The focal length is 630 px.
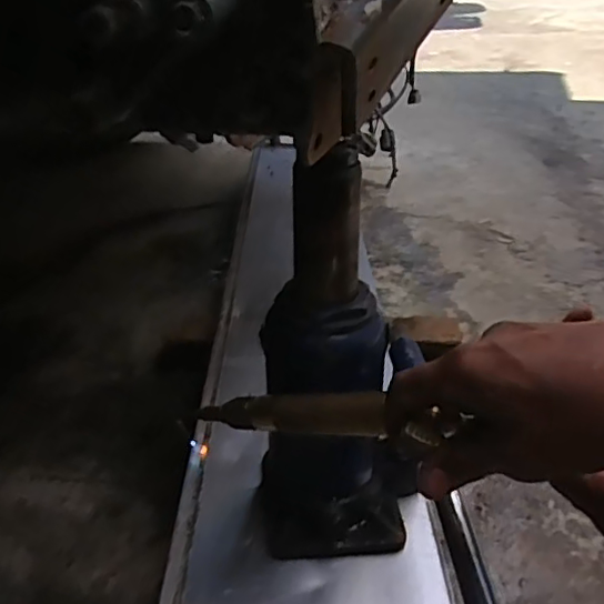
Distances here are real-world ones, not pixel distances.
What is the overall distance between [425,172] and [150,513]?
1.148 meters

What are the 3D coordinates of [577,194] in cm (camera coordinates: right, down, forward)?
(62.3, -24.3, 143.2)

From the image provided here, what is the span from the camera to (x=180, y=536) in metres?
0.525

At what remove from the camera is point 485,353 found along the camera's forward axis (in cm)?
30.9

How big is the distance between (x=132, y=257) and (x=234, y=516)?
758mm

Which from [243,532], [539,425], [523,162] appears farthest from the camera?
[523,162]

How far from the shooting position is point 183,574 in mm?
495

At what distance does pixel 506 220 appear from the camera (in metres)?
1.329

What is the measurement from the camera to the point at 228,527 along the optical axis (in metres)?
0.541

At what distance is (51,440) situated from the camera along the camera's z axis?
30.77 inches

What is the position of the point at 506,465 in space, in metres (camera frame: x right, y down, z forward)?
(0.098, 0.078, 0.307)

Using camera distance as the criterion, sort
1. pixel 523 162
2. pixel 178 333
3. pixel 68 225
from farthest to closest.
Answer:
pixel 523 162
pixel 68 225
pixel 178 333

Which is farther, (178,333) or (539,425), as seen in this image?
(178,333)

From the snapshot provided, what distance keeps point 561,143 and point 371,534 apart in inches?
60.11

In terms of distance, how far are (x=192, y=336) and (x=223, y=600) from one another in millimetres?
432

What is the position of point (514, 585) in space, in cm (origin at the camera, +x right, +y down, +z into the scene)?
(19.3, 25.7, 58.6)

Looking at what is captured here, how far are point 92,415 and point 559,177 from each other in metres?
1.235

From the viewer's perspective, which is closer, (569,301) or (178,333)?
(178,333)

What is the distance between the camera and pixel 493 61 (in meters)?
2.688

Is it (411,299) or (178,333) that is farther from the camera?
(411,299)

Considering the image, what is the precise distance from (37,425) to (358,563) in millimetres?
490

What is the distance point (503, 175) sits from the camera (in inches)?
60.17

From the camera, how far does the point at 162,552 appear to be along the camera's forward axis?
0.643 meters
